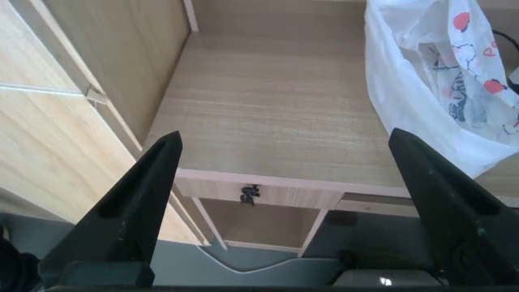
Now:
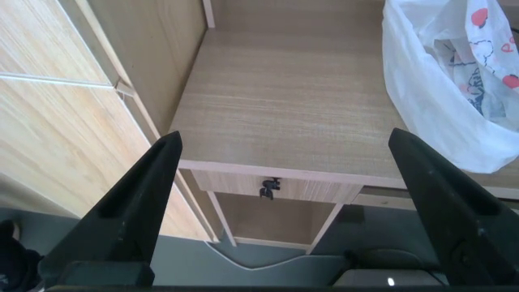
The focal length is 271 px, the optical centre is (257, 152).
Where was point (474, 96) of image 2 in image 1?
[457, 101]
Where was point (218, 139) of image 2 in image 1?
[196, 146]
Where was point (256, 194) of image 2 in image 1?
[238, 200]
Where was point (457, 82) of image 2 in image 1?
[440, 86]
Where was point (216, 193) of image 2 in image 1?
[200, 199]
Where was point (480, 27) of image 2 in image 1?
[462, 30]
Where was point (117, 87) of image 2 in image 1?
[87, 94]
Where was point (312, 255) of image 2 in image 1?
[304, 258]
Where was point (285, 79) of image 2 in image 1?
[266, 83]
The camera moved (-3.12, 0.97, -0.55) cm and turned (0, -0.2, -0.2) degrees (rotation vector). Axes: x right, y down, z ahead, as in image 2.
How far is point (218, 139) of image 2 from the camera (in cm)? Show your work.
Match in image 1: (196, 146)
Lens distortion: small
Corrected for the turn = (196, 146) rotated by (0, 0.2, 0.2) degrees = (197, 146)
Shift in x = 197 - 218 = -21 px
Pixels from centre = 197 - 257 = -60 px
Depth = (focal length * move right - pixels from centre * move ahead) / shift = (271 * (-3.12) - (-60) * (-0.55)) / (-21) = (-845.52 - 33) / (-21) = -878.52 / (-21) = 41.8 cm
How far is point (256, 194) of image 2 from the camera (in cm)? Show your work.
Match in image 1: (238, 200)
Lens distortion: small
Corrected for the turn = (238, 200) rotated by (0, 0.2, 0.2) degrees = (239, 200)
Shift in x = 239 - 256 = -17 px
Pixels from centre = 239 - 257 = -18 px
Depth = (focal length * move right - pixels from centre * move ahead) / shift = (271 * (-3.12) - (-18) * (-0.55)) / (-17) = (-845.52 - 9.9) / (-17) = -855.42 / (-17) = 50.3 cm
